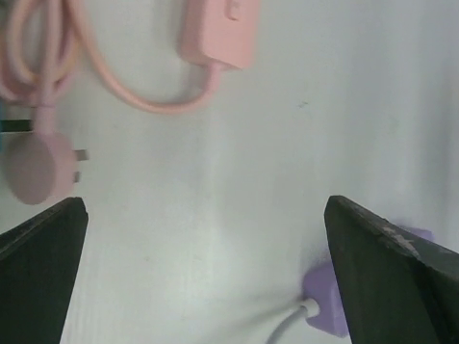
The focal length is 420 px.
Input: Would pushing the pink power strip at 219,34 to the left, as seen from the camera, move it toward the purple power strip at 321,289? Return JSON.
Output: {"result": "no"}
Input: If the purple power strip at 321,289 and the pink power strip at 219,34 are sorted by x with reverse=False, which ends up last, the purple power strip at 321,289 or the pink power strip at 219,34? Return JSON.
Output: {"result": "the purple power strip"}
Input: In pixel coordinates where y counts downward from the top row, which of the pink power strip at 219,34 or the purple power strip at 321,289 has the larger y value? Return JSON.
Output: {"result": "the purple power strip"}
